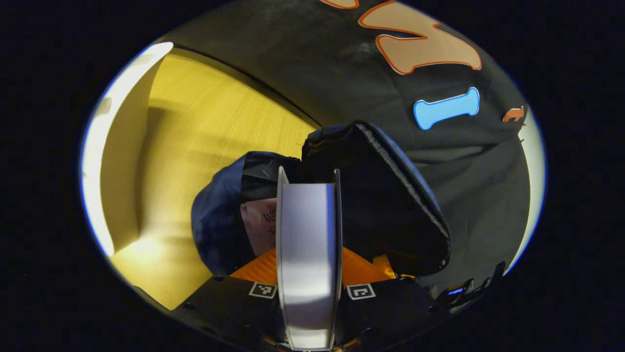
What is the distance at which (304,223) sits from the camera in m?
0.087

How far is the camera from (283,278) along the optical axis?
0.245ft

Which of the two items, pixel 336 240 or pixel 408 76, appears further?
pixel 408 76

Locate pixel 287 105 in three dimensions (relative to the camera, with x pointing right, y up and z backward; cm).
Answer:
(-8.0, 26.2, -43.1)

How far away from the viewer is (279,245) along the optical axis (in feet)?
0.272

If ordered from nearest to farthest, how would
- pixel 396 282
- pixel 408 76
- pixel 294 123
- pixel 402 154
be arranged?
pixel 396 282, pixel 402 154, pixel 408 76, pixel 294 123

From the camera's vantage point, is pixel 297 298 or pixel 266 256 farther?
pixel 266 256

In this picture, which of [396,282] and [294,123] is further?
[294,123]

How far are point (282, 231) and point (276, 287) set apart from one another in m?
0.041

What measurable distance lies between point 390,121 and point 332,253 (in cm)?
37.0

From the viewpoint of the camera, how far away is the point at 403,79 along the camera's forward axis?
0.219m

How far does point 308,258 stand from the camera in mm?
81

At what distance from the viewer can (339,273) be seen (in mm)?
76

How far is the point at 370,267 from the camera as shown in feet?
0.296

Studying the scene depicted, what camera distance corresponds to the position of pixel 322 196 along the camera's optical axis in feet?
0.304

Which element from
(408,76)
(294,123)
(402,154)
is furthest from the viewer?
(294,123)

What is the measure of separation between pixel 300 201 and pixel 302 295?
0.222 feet

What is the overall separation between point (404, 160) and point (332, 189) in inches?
2.03

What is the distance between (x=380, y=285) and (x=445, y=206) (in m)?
0.633

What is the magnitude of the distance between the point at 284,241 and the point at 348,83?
0.374 meters

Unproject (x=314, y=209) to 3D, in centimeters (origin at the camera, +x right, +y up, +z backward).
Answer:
(0.0, -1.9, -9.0)

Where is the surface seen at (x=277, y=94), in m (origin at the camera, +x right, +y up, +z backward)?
(-0.112, 0.303, -0.412)

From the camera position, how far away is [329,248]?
3.27 inches
